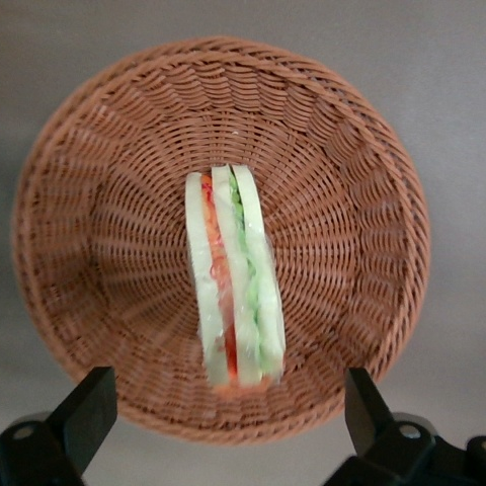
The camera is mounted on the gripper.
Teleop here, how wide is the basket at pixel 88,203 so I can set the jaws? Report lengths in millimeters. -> 287
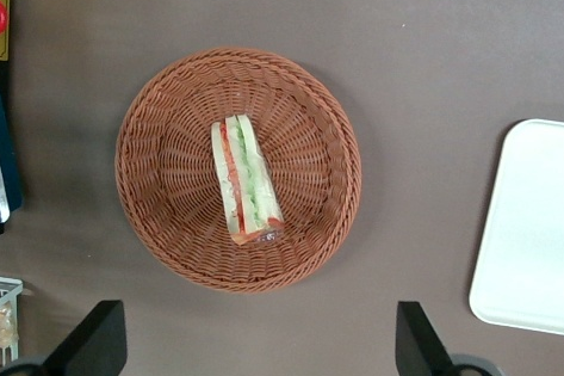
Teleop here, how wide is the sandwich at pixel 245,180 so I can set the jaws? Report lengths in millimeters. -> 54
